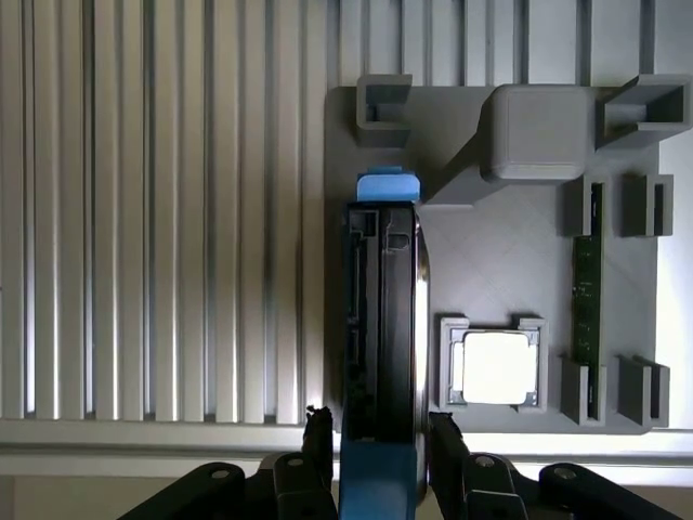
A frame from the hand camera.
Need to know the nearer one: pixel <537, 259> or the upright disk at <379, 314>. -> The upright disk at <379, 314> is closer to the camera.
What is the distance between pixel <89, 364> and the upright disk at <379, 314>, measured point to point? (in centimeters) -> I get 24.5 centimetres.
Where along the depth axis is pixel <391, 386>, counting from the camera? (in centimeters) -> Estimated at 11.6 centimetres.
